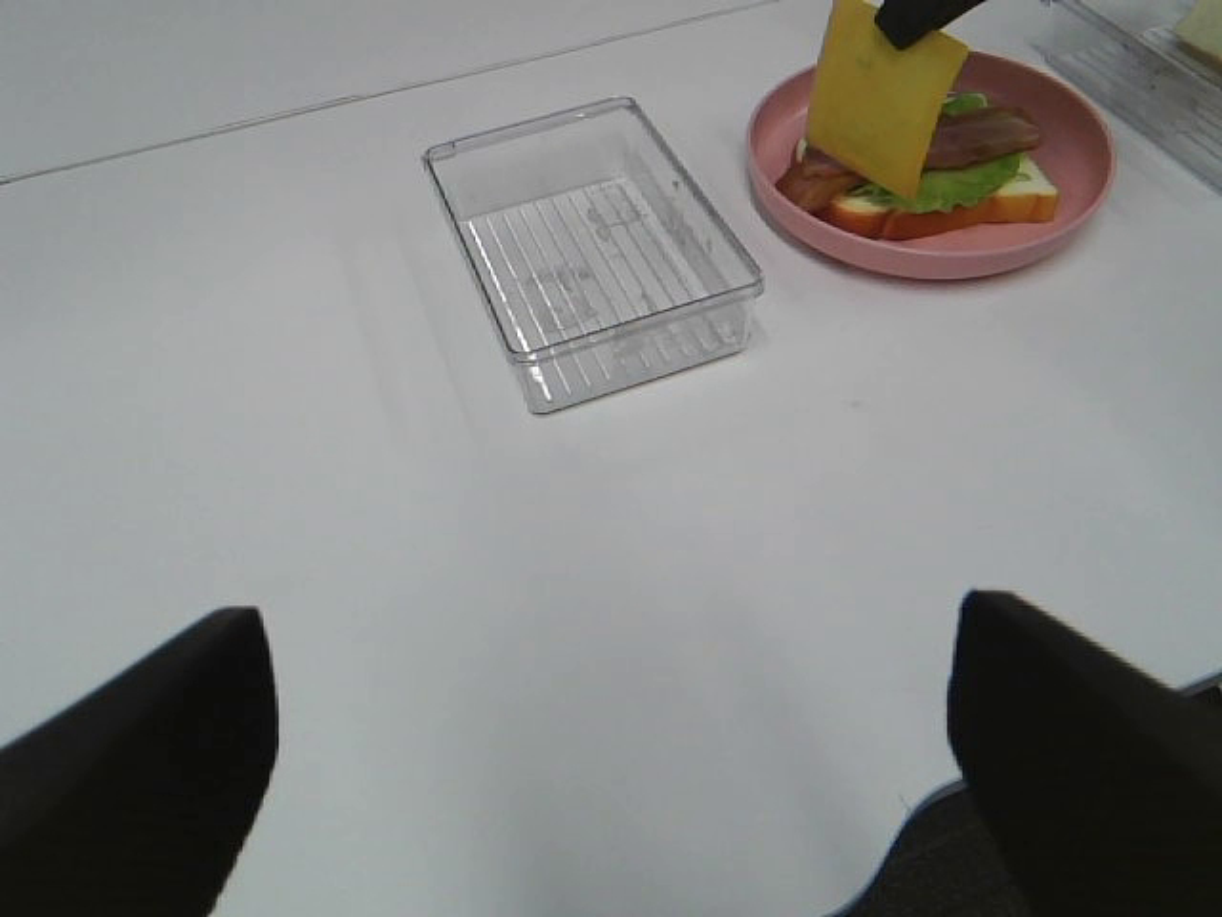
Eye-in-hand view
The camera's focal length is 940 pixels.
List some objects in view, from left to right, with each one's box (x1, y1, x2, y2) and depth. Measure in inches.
pink plate: [748, 52, 1115, 279], 22.1 in
bacon strip: [777, 107, 1041, 212], 21.3 in
bread slice: [819, 153, 1060, 241], 20.9 in
green lettuce leaf: [850, 94, 1022, 214], 20.9 in

